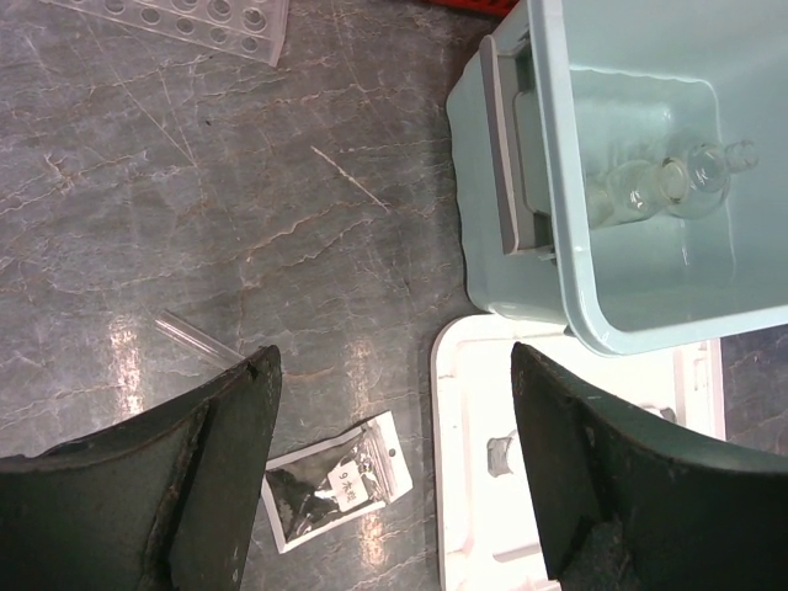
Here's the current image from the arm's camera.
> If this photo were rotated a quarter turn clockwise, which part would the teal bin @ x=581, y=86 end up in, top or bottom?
bottom
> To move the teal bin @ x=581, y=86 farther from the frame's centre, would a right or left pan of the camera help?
left
